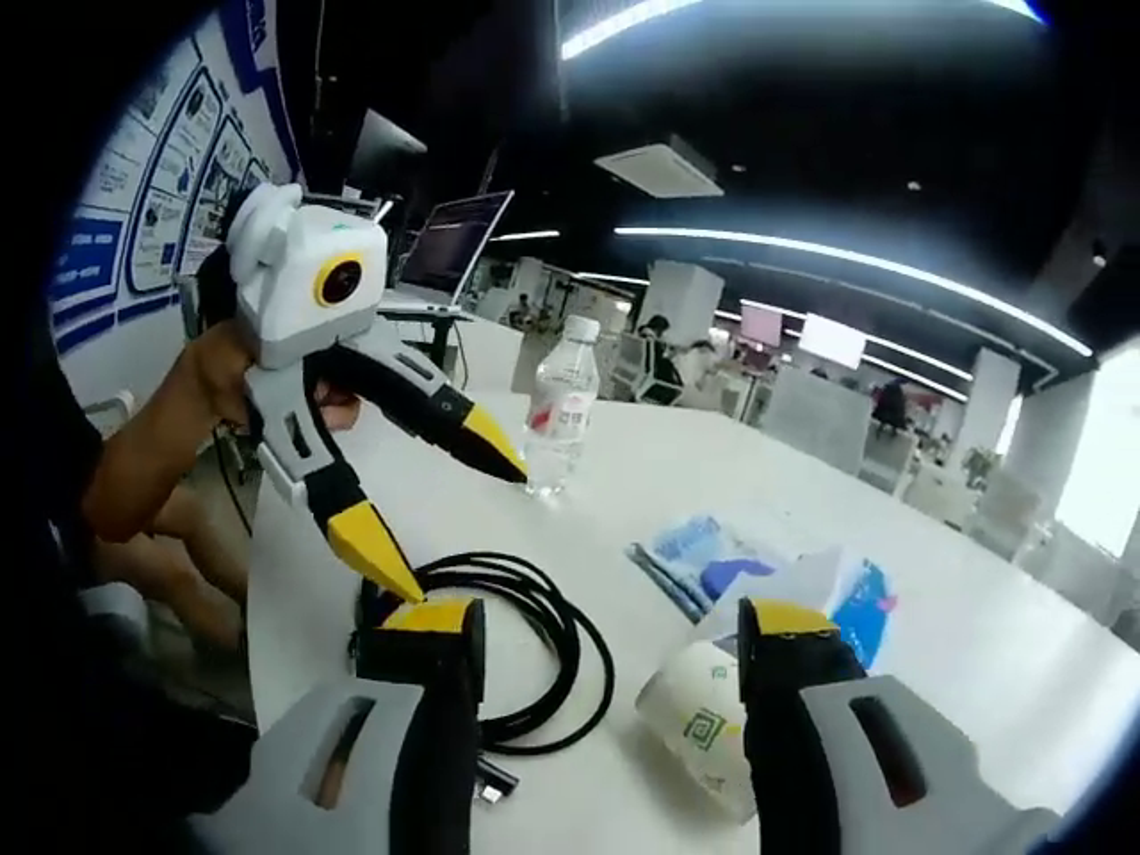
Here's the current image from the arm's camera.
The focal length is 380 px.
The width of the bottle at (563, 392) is 5 cm.
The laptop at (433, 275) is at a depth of 66 cm.
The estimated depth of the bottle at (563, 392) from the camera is 33 cm.
